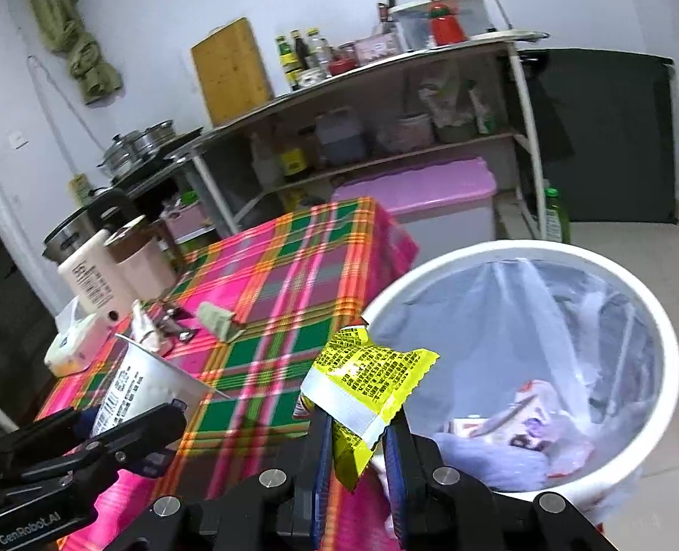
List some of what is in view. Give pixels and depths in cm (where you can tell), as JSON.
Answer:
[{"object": "white trash bin", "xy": [662, 340]}, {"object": "yellow snack wrapper", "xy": [363, 391], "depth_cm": 10.5}]

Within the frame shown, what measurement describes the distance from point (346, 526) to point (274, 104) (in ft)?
3.24

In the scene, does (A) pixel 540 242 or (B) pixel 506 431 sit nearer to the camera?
(B) pixel 506 431

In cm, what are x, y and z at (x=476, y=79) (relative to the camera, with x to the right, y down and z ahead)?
(47.1, -72.0, 103.6)

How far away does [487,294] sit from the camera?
1.011 ft

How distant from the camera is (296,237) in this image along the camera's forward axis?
503mm

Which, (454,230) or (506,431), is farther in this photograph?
(454,230)

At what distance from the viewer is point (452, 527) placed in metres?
0.05

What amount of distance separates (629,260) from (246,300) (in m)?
1.16

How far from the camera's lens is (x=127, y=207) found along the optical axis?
55.2 cm

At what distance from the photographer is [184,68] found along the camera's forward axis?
50.15 inches

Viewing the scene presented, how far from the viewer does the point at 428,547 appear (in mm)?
55

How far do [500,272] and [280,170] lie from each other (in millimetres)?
1177

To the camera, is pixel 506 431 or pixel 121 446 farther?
pixel 506 431

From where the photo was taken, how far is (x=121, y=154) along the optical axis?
1342 mm

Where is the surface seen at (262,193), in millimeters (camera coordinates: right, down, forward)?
(-313, -338, 1370)

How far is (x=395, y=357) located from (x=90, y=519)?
0.13 metres

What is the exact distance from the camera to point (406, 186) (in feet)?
3.45
